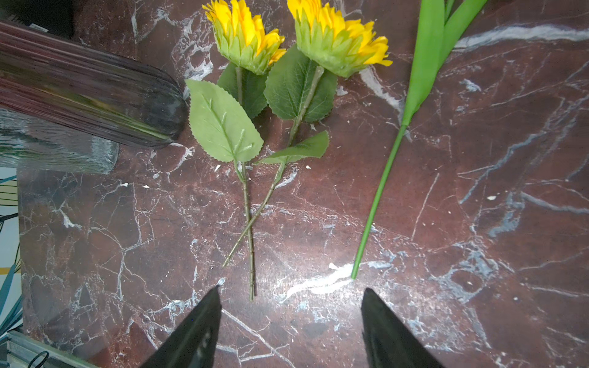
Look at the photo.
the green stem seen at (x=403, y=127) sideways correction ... Right by 102 millimeters.
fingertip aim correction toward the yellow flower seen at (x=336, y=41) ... Right by 35 millimeters, then up by 106 millimeters.
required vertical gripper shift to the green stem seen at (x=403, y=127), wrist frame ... Up by 45 millimeters.
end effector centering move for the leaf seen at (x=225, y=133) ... Left by 70 millimeters, then up by 31 millimeters.
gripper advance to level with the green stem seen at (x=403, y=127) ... 125 millimeters.
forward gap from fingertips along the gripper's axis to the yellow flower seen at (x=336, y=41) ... 125 millimeters.
